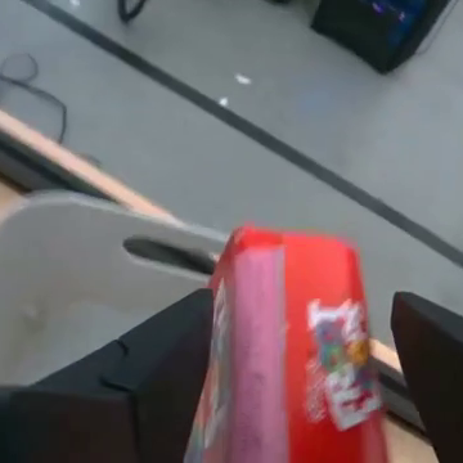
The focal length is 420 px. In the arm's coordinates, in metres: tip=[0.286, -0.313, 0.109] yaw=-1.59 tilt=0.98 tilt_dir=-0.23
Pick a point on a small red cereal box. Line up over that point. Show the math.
Small red cereal box: at (288, 335)
Spot straight below the gripper: (312, 304)
Offset right in the image ~ -0.008 m
Offset up in the image ~ -0.010 m
Image right, in the arm's axes = (cos(yaw), sin(yaw)) = (cos(-1.59), sin(-1.59)) = (-0.019, -1.000)
Image up, in the arm's axes = (-sin(yaw), cos(yaw)) = (1.000, -0.019)
Move = offset right * image right + offset up * image up = -0.008 * (-0.019, -1.000) + (-0.010) * (1.000, -0.019) = (-0.010, 0.008) m
Goal = tip + move = (0.286, -0.313) + (-0.010, 0.008) = (0.276, -0.305) m
Length of the move = sqrt((-0.010)**2 + 0.008**2) = 0.013 m
Lined up already (within 0.02 m)? 0.013 < 0.02, so yes
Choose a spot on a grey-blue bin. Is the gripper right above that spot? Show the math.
Grey-blue bin: at (57, 251)
Spot straight below the gripper: (312, 304)
Offset right in the image ~ -0.082 m
Offset up in the image ~ 0.044 m
Image right, in the arm's axes = (cos(yaw), sin(yaw)) = (cos(-1.59), sin(-1.59)) = (-0.019, -1.000)
Image up, in the arm's axes = (-sin(yaw), cos(yaw)) = (1.000, -0.019)
Move = offset right * image right + offset up * image up = -0.082 * (-0.019, -1.000) + 0.044 * (1.000, -0.019) = (0.046, 0.081) m
Goal = tip + move = (0.286, -0.313) + (0.046, 0.081) = (0.332, -0.232) m
Length of the move = sqrt(0.046**2 + 0.081**2) = 0.093 m
Lined up (within 0.02 m)? 0.093 >= 0.02, so no
